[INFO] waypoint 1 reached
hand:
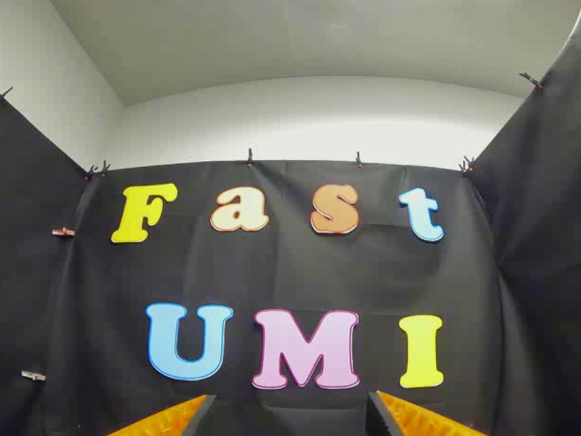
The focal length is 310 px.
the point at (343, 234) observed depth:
1.174 m.
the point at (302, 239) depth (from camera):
1.171 m.
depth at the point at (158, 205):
1.309 m.
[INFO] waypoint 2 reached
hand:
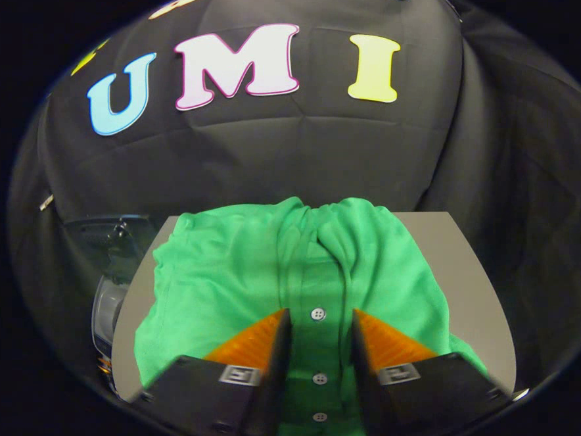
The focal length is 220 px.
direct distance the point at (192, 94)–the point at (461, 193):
0.931 m.
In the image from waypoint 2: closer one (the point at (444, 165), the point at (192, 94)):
The point at (192, 94).
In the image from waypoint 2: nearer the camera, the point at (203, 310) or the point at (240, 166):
The point at (203, 310).
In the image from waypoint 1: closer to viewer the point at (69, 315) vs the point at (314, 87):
The point at (69, 315).
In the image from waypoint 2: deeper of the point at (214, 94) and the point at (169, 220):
The point at (214, 94).
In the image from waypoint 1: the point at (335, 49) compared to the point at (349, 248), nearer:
The point at (349, 248).
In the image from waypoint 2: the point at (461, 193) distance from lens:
0.559 m.
